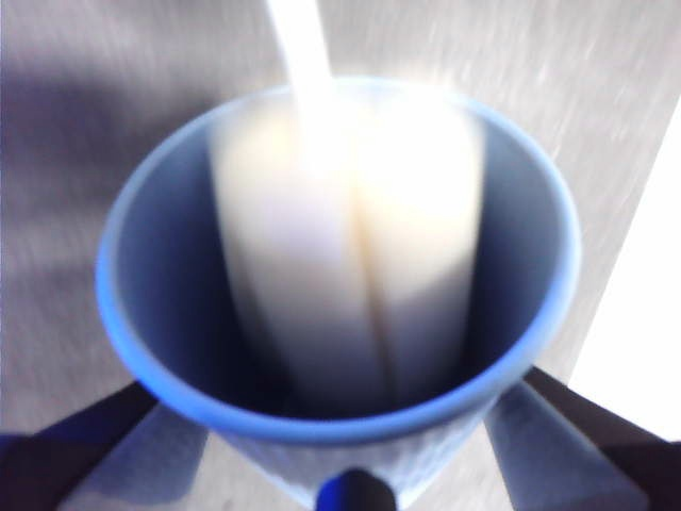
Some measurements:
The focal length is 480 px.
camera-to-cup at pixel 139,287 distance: 83 mm
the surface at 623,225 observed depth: 632 mm
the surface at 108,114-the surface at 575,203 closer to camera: the surface at 108,114
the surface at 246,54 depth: 148 mm
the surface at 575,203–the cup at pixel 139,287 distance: 443 mm
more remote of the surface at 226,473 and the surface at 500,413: the surface at 226,473
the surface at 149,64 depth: 128 mm
